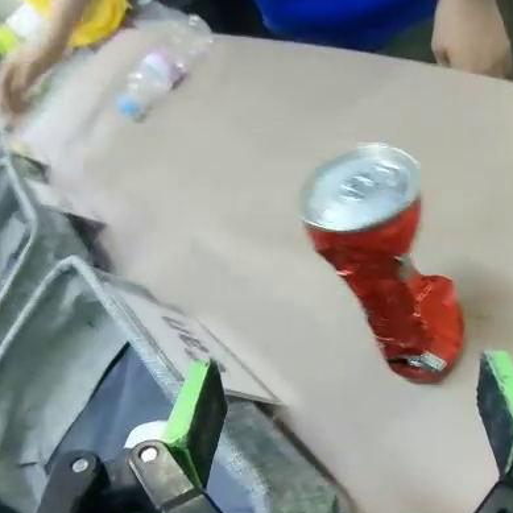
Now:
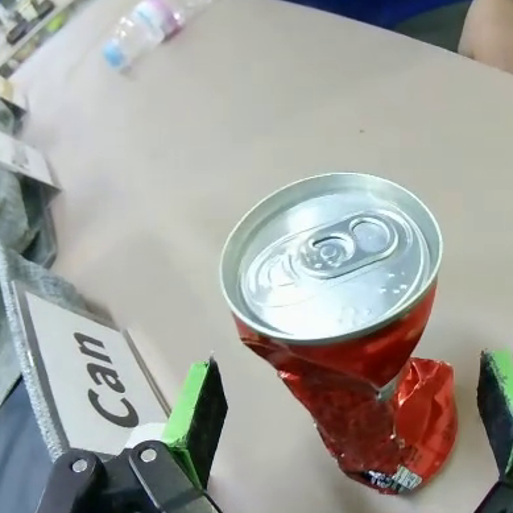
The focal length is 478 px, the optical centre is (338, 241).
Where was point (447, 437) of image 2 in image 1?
[458, 332]
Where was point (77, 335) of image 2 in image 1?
[163, 317]
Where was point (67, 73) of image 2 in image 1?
[83, 128]
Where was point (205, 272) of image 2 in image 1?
[253, 261]
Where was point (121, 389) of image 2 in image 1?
[206, 350]
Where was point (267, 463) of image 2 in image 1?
[327, 385]
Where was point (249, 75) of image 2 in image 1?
[258, 107]
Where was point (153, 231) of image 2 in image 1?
[202, 240]
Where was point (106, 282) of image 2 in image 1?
[167, 287]
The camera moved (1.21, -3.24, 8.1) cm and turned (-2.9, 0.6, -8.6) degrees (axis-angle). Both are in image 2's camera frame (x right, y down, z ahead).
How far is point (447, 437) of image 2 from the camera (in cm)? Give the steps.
Match in image 1: (458, 332)
Lens distortion: too large to triangulate
Depth by eye ≈ 17.2 cm
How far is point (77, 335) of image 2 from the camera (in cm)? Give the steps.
Match in image 1: (163, 317)
Lens distortion: too large to triangulate
Depth by eye ≈ 22.8 cm
